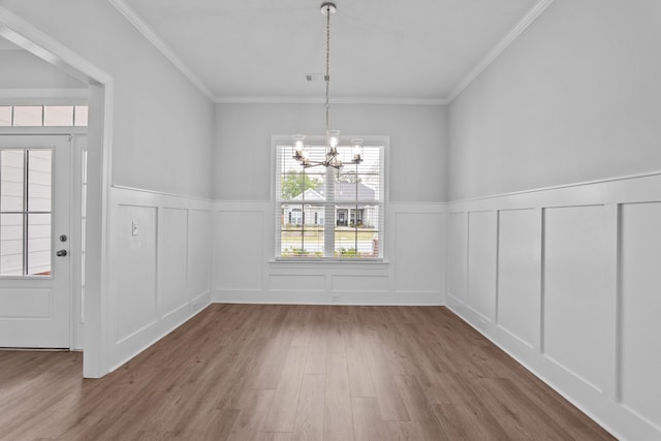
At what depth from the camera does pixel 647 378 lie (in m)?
1.96

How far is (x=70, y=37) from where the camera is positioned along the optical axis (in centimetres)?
251

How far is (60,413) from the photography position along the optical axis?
2332mm

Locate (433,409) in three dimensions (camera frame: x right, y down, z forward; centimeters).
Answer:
(70, 128, 243)

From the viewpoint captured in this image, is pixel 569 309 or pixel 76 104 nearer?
pixel 569 309

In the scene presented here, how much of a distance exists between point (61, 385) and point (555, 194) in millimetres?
4028

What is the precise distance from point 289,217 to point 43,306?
3083 mm

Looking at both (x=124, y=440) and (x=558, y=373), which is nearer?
(x=124, y=440)

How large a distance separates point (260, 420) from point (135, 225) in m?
2.12

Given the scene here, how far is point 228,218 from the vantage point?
5.41m

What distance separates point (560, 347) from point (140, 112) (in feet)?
13.5

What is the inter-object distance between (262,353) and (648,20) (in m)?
3.68

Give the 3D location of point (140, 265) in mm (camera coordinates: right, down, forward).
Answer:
(-1817, 436, 3438)

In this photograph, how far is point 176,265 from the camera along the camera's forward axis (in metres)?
4.20

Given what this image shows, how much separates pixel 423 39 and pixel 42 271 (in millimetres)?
4333

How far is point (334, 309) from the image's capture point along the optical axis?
16.8 ft

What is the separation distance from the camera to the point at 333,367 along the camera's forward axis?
3119 mm

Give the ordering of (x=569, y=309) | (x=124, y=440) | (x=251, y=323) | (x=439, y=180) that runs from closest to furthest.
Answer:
(x=124, y=440) → (x=569, y=309) → (x=251, y=323) → (x=439, y=180)

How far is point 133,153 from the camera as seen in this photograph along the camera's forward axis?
331 centimetres

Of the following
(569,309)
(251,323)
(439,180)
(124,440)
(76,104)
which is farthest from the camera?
(439,180)

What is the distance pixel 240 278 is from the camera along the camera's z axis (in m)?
5.39

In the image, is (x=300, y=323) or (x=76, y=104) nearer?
(x=76, y=104)

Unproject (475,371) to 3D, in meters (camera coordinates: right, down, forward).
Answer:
(1.24, 1.29, 3.06)
